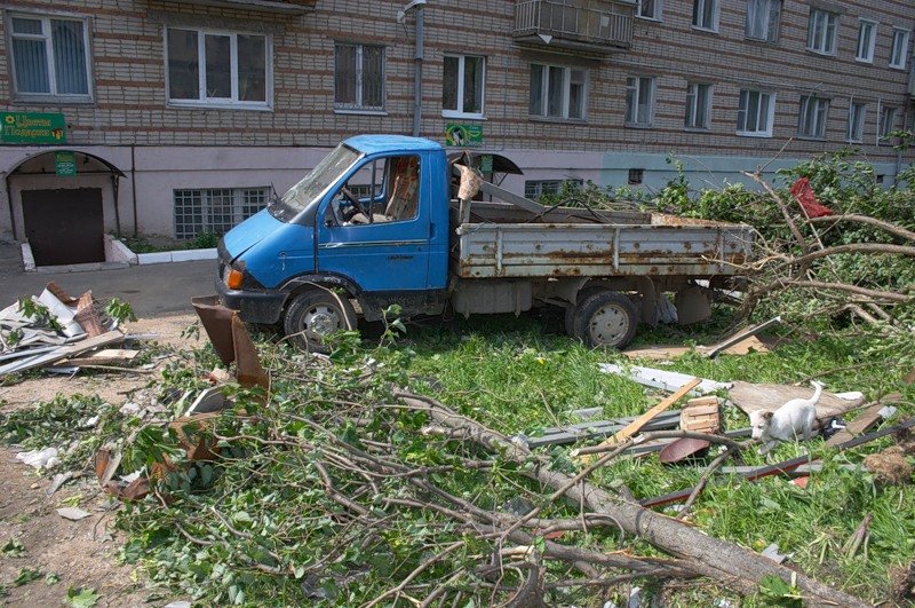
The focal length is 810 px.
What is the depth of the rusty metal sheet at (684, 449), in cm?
566.8
